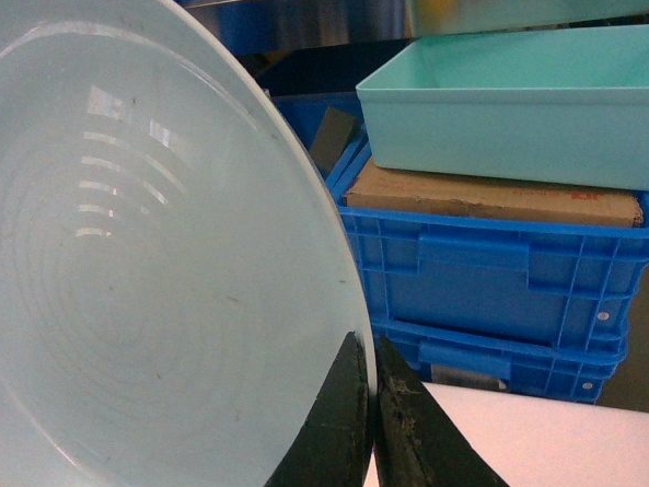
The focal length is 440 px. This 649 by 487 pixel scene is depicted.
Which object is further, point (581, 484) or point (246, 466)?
point (581, 484)

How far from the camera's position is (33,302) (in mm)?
148

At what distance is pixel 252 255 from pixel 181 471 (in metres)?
0.084

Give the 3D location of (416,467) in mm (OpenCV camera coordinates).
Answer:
(13, 33, 64)

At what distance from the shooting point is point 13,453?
0.160 m

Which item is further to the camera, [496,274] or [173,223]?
[496,274]

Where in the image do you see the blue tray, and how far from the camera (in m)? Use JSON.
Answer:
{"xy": [474, 266], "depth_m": 0.449}

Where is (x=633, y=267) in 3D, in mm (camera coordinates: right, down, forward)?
(279, 22, 395)

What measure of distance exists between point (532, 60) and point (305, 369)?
63.0 centimetres

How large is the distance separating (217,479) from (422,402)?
8.7cm

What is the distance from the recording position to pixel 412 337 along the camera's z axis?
0.533 meters

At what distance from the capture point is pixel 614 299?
1.373 ft

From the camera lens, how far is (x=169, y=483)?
0.473 feet

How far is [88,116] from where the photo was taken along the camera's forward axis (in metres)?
0.117

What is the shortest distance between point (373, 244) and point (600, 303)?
0.229 m

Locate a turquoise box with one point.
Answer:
(525,106)

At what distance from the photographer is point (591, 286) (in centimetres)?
41.8

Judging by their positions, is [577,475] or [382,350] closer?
[382,350]

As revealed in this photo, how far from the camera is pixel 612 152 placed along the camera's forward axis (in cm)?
41.0
